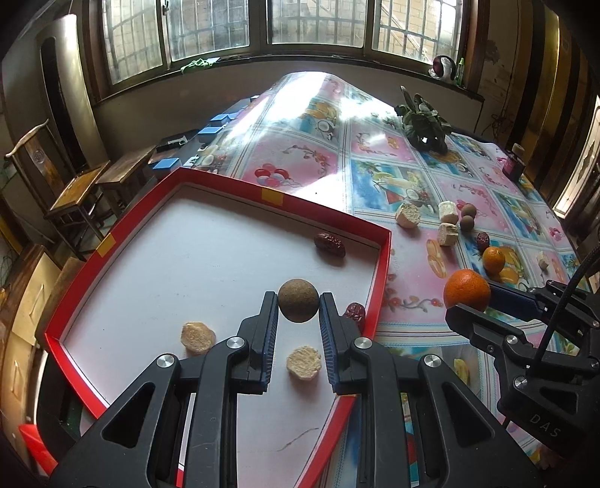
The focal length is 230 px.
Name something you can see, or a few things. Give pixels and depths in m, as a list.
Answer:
- wrinkled red date [329,245]: 0.211 m
- brown ball-shaped fruit [298,300]: 0.113 m
- red tray [383,263]: 0.195 m

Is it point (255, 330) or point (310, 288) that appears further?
point (310, 288)

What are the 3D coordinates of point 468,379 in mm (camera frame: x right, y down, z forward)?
(152, 119, 137)

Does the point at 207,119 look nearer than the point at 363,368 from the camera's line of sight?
No

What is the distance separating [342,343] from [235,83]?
1.40m

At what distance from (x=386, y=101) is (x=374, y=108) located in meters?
0.80

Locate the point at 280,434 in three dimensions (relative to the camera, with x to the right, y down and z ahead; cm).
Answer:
(-1.2, 13.0, 12.0)

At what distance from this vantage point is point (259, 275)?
0.652ft

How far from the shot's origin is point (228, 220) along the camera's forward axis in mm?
238

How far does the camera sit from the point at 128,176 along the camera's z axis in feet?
2.95

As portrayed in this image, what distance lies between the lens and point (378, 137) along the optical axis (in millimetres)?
410

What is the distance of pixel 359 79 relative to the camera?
3.175ft

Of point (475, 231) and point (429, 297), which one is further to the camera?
point (475, 231)

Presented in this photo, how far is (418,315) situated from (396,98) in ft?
4.24

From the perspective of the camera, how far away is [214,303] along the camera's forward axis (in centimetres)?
17.8

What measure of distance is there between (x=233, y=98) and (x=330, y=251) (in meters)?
1.30

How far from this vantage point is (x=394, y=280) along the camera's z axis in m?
0.21

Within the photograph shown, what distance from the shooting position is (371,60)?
931 millimetres
